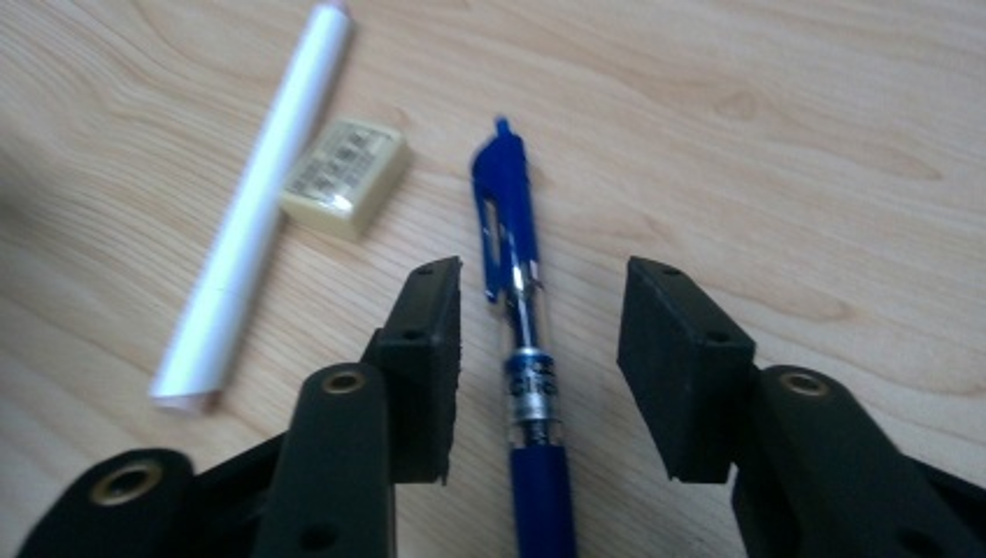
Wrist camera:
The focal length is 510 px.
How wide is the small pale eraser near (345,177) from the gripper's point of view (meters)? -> 0.024 meters
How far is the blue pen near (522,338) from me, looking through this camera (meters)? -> 0.114 meters
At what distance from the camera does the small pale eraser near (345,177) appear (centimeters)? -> 13.3 centimeters
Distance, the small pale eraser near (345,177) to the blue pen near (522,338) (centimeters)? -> 6.4 centimeters
